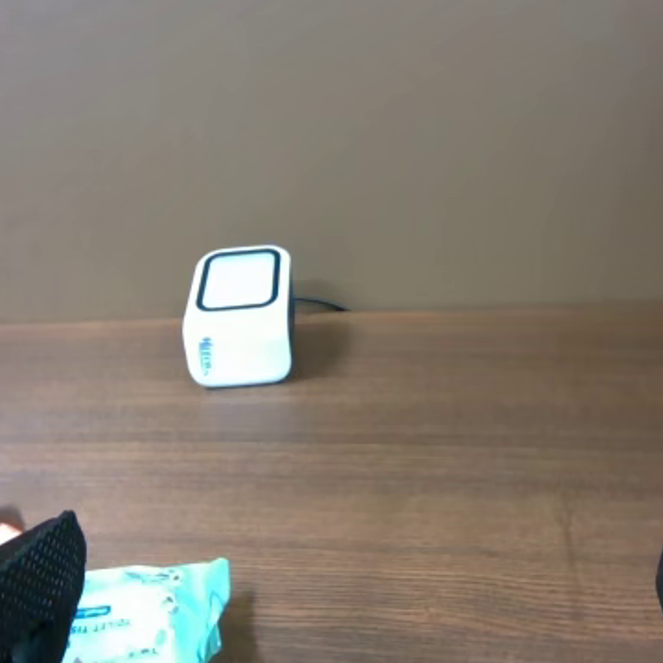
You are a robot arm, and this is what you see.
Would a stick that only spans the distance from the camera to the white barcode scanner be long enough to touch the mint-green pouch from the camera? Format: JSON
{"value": "yes"}

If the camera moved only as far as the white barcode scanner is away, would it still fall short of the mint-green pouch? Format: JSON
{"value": "no"}

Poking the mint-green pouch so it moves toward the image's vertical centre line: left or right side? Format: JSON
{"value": "left"}

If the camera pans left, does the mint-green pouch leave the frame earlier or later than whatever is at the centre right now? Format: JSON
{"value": "later"}

